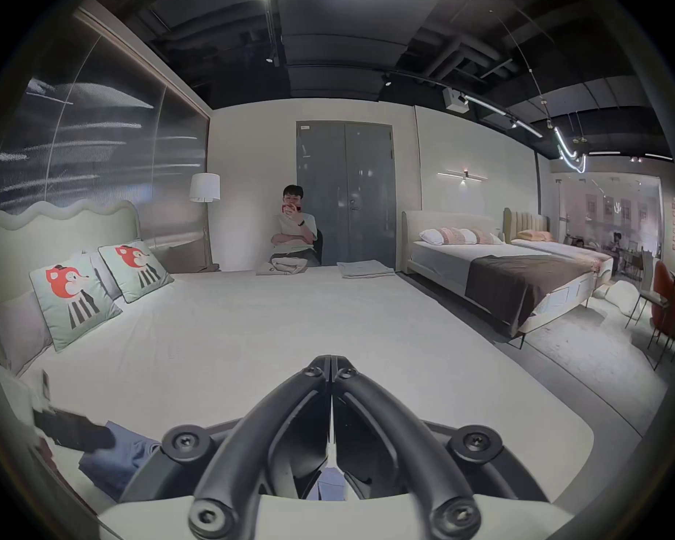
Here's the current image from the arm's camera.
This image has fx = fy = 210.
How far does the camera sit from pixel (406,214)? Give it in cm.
282.6 cm

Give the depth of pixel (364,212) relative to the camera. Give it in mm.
2927 mm

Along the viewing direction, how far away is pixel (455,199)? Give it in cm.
299.6 cm

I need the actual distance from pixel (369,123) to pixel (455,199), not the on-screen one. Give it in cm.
186.3 cm

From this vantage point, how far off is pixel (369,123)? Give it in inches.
102.4 in

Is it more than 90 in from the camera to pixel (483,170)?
yes

